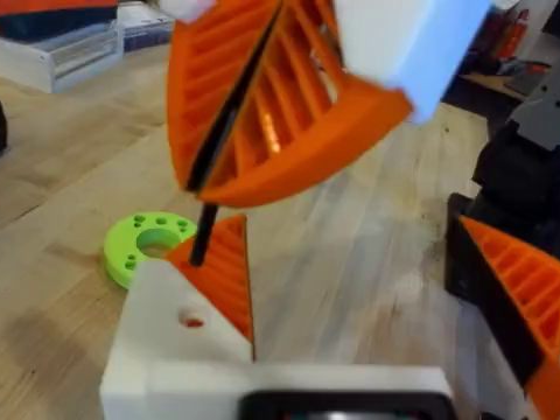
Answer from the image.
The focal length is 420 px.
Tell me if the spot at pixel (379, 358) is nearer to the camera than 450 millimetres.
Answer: Yes.
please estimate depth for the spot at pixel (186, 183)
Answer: Approximately 149 millimetres.
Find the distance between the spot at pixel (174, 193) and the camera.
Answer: Approximately 447 millimetres.
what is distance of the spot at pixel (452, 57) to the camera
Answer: Approximately 120 millimetres.
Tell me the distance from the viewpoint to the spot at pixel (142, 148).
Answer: Approximately 498 millimetres.
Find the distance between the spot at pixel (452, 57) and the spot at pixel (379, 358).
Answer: Approximately 283 millimetres.
